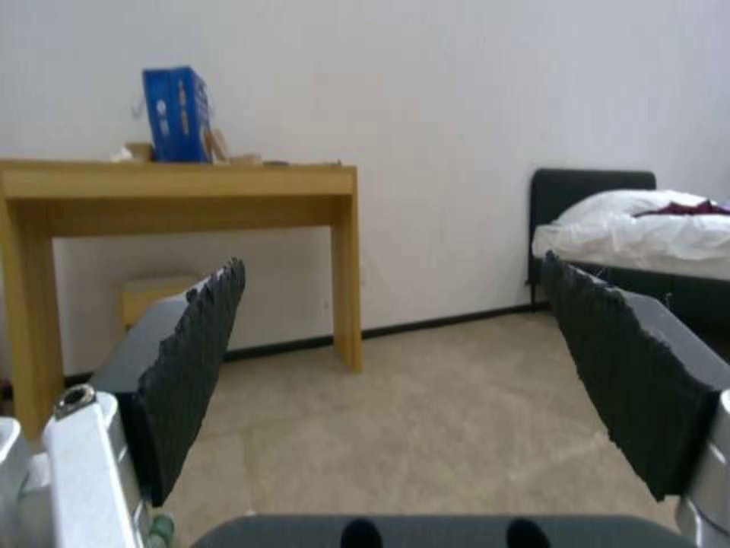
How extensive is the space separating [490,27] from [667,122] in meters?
2.06

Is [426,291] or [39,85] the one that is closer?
[39,85]

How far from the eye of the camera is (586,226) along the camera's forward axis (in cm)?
250.3

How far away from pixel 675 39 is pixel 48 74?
4.69 meters

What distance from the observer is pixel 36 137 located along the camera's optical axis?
1716mm

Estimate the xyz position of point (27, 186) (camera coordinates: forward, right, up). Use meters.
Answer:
(1.377, -1.272, 0.248)

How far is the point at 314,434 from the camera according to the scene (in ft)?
4.53

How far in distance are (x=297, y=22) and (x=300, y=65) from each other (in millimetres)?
179

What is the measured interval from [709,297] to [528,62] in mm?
1651

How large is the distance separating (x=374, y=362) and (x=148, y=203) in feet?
4.18

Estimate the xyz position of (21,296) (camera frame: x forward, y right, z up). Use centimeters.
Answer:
(139.2, -131.0, -6.2)

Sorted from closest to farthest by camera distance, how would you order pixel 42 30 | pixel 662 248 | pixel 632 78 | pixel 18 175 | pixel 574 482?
pixel 574 482 < pixel 18 175 < pixel 42 30 < pixel 662 248 < pixel 632 78

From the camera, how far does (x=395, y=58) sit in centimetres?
237.2

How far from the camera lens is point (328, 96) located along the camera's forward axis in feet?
7.29

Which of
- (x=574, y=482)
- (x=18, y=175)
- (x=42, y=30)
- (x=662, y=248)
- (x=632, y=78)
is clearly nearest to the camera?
(x=574, y=482)

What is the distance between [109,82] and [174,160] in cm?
58.5

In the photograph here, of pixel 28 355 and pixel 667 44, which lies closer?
pixel 28 355

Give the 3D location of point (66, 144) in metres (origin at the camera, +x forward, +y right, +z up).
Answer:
(1.758, -1.441, 0.464)

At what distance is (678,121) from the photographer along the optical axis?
137.02 inches

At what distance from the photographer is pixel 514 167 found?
109.54 inches

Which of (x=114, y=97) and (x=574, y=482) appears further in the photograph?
(x=114, y=97)

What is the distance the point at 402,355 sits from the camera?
213.0 cm

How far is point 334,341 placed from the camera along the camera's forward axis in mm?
2242
